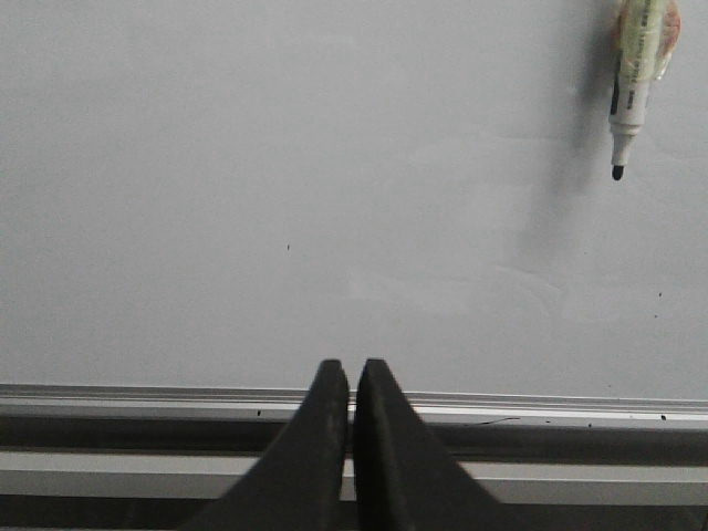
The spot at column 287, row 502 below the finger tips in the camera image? yes
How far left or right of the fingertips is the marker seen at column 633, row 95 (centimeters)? right: 12.5
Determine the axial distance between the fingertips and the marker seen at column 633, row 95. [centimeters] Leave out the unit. 15.0
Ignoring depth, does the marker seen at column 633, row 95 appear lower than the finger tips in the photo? no
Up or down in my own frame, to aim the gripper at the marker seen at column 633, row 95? up
